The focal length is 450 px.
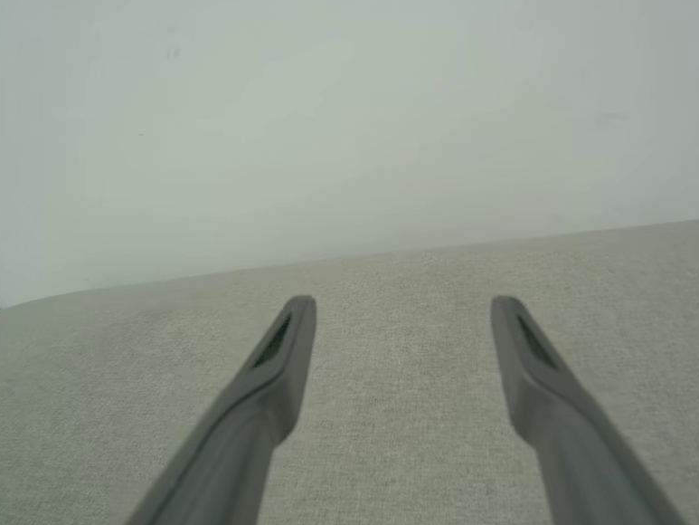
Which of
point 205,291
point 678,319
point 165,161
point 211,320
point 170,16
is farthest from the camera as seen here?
point 165,161

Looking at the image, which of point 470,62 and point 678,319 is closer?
point 678,319

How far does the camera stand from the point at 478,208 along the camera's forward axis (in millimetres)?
621

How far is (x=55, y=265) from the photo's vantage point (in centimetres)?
87.9

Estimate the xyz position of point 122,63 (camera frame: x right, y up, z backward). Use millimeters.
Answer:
(-313, 275, -649)

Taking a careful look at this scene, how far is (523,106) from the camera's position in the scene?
54.5cm

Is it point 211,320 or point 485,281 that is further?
point 211,320

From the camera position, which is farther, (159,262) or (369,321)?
(159,262)

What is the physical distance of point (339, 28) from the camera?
558 millimetres

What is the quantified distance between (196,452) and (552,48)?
0.584m

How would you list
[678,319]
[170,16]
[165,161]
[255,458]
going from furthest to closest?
[165,161], [170,16], [678,319], [255,458]

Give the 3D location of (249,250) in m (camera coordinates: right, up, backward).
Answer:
(-0.164, 0.020, -0.749)

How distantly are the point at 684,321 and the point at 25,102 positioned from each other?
89.0 cm

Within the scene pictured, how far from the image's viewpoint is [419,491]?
0.226m

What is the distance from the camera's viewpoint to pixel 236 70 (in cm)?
61.3

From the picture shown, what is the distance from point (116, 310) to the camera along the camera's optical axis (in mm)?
535

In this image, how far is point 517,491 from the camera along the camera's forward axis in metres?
0.211

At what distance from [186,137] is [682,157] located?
26.70 inches

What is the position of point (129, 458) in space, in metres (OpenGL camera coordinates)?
(-0.149, -0.133, -0.307)

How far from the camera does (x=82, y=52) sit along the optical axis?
2.153 feet

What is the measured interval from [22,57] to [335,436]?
0.739 m

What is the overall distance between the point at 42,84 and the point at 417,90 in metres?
0.556

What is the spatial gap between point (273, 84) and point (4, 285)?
2.434ft
